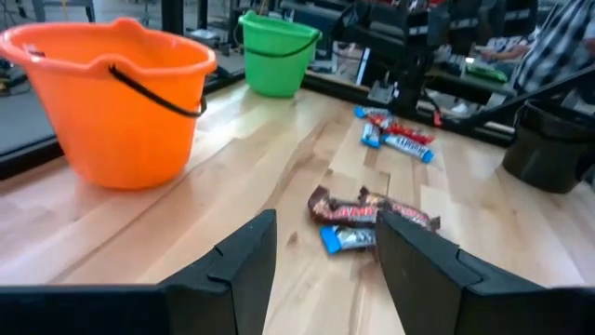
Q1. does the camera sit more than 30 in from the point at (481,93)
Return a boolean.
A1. true

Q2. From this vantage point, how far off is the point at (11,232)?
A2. 9.5 in

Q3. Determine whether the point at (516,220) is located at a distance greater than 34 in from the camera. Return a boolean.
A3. false

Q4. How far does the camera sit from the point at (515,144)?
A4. 20.9 in

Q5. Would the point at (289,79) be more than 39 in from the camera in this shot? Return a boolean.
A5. false

